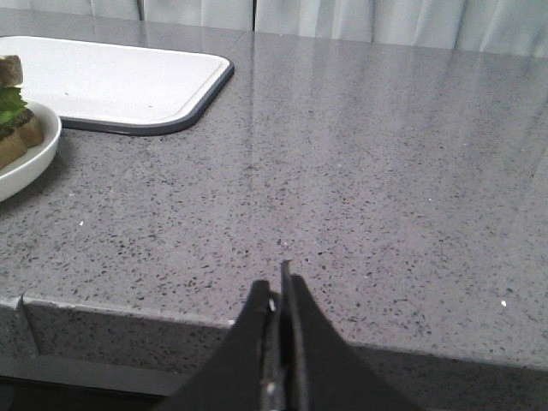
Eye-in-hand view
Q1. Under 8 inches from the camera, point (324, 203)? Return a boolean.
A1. false

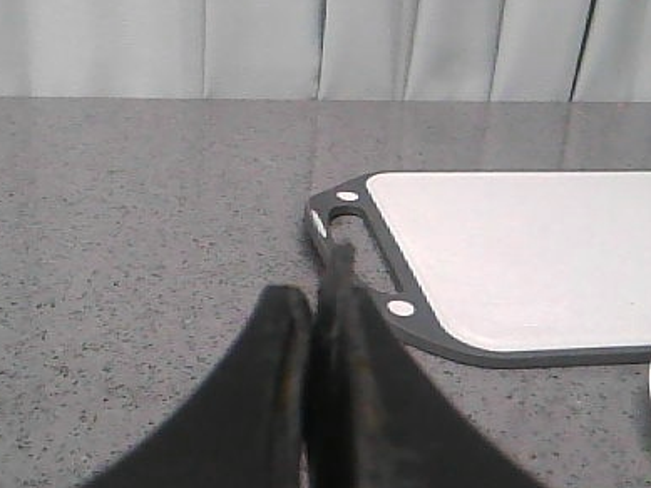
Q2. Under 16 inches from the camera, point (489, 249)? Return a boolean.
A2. false

